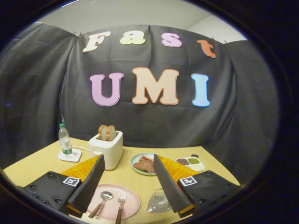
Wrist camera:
[INFO] camera depth of the toaster at 106,151: 14.5 inches
[INFO] the spot at 200,136 depth (from camera): 28.5 inches
[INFO] further back: the bottle at 65,141 or the spot at 217,140: The spot at 217,140
